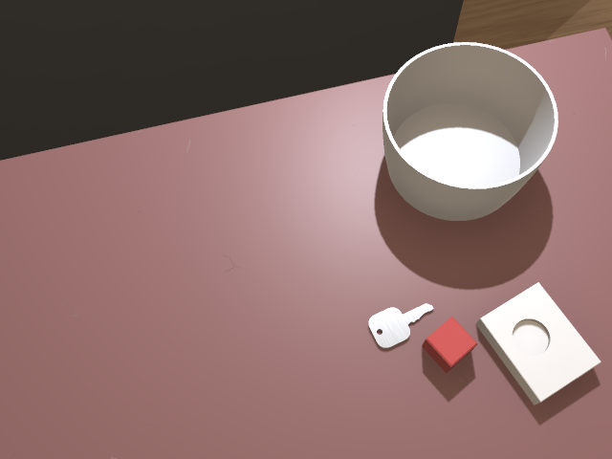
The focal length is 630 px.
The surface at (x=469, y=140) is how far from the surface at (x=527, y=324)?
~150 mm
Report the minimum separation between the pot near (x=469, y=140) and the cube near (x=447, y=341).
~75 mm
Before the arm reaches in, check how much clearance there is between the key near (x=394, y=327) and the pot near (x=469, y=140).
~66 mm
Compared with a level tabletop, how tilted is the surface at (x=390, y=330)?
~0 deg
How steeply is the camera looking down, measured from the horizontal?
~67 deg
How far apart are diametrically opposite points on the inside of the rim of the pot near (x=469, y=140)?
~112 mm
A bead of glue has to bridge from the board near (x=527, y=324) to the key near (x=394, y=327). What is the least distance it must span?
~30 mm
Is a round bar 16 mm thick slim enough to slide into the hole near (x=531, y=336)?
yes
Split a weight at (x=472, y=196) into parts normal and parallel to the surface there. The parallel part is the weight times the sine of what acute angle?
~88 deg
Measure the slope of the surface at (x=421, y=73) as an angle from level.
~86 deg
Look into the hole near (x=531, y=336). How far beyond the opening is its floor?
~4 mm
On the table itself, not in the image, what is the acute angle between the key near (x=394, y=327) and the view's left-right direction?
~25 deg
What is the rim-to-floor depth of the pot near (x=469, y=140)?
~64 mm
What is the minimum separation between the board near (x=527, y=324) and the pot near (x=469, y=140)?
~60 mm
